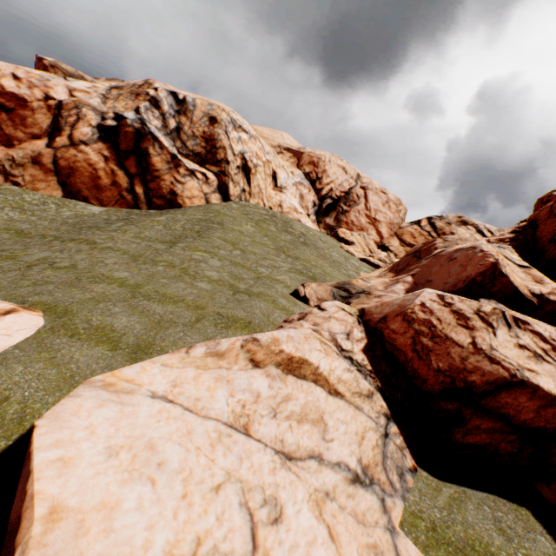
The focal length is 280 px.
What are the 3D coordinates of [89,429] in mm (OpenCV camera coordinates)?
(-3144, 2522, 4625)

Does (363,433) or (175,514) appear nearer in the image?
(175,514)

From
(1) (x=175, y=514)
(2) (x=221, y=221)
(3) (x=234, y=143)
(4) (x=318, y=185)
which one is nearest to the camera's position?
(1) (x=175, y=514)

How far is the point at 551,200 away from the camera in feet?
102

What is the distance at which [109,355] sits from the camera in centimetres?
779

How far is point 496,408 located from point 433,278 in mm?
6287

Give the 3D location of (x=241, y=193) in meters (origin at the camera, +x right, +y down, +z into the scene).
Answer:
(-4.55, -10.68, 35.06)

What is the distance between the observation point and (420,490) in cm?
707

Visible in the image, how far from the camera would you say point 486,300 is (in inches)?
420

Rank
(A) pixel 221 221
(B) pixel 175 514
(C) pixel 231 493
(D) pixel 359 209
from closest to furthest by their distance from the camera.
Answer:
(B) pixel 175 514 → (C) pixel 231 493 → (A) pixel 221 221 → (D) pixel 359 209

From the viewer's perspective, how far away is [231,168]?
3269 cm

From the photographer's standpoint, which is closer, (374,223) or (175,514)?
(175,514)

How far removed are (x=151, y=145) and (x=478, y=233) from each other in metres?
58.3

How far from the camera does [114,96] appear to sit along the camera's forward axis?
28938mm

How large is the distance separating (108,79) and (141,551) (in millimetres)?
62068

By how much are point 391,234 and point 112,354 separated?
5886 centimetres

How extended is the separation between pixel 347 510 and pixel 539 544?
4.44m

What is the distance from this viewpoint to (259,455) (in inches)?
228

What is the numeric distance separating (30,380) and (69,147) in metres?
27.5

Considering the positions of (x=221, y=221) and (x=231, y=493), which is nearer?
(x=231, y=493)

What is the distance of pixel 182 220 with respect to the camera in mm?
23516

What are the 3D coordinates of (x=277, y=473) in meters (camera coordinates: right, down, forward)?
(-0.01, 3.98, 5.68)

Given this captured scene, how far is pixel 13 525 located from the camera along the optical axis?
3369mm
